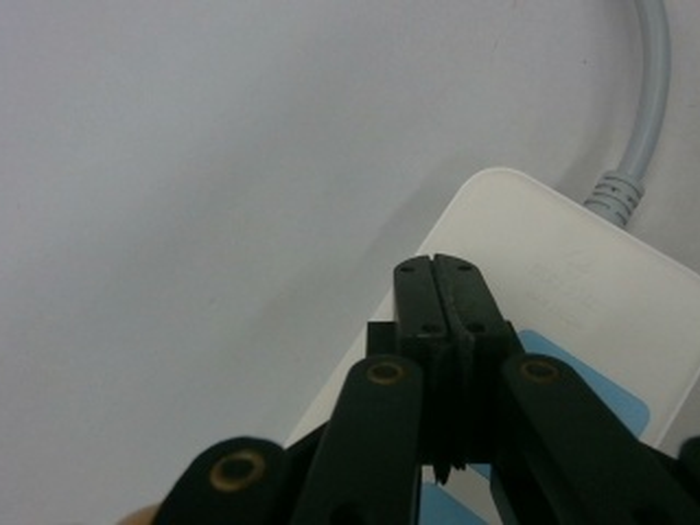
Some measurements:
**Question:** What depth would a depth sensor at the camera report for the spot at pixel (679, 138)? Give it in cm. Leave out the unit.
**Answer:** 13.9

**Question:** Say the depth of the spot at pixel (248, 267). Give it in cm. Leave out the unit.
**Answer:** 15.9

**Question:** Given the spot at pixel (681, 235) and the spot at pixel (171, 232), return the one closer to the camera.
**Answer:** spot at pixel (681, 235)

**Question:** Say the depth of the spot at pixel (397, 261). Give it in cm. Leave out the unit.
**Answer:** 14.9

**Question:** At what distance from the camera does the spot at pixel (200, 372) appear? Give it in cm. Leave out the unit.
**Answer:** 15.5

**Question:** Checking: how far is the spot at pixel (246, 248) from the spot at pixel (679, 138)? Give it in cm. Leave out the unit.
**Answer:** 14.3

